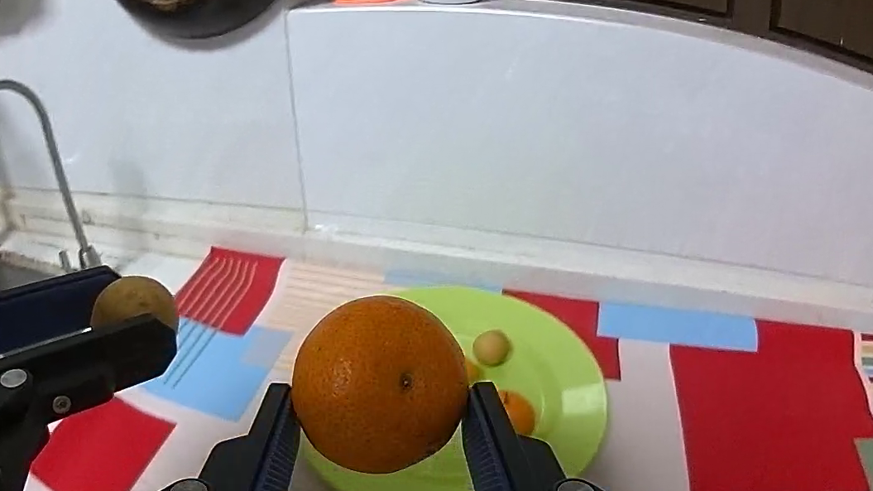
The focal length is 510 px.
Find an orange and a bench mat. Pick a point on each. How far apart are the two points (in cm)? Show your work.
Orange: pixel (380, 382), depth ≈ 9.7 cm
Bench mat: pixel (772, 416), depth ≈ 29.6 cm
Gap across the image ≈ 32.0 cm
Depth gap = 29.6 - 9.7 = 19.9 cm
Total distance = sqrt(gap across the image^2 + depth gap^2) = sqrt(32.0^2 + 19.9^2) = 37.7 cm
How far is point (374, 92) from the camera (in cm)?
39.3
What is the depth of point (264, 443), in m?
0.089
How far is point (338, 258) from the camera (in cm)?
47.1
